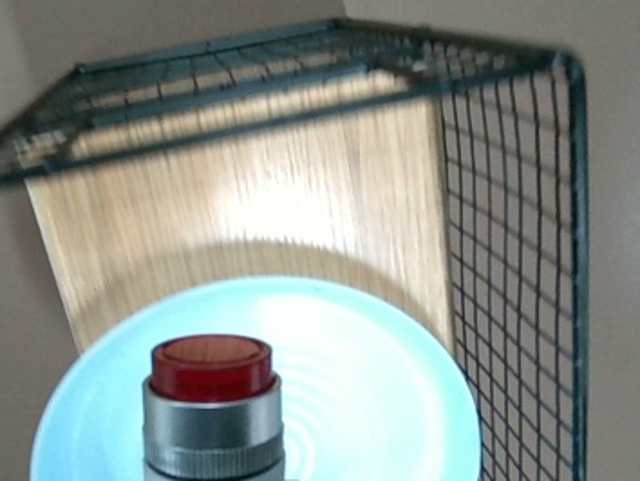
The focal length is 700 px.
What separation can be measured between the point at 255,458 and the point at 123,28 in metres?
0.315

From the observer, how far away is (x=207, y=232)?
26.5 cm

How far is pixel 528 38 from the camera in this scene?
42.9 cm

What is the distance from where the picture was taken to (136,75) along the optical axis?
35.6cm

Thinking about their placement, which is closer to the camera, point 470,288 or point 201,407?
point 201,407

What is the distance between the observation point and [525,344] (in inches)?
19.61

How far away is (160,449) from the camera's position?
0.415 feet

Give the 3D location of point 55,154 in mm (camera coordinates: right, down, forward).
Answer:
(-84, -27, 220)

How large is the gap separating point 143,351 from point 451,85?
0.506ft

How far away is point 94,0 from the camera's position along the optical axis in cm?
37.7

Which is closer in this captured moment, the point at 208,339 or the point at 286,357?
the point at 208,339

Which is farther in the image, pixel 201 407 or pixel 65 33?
pixel 65 33

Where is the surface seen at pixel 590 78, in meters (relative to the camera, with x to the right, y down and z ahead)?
(0.162, -0.097, 0.444)

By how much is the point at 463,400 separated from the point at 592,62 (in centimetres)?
25.3

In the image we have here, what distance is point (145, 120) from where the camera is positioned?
242 millimetres

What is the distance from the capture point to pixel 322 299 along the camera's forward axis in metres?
0.269

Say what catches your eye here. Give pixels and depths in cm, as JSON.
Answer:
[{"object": "red-capped push button", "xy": [212, 452], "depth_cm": 12.3}]

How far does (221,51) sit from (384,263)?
178 millimetres
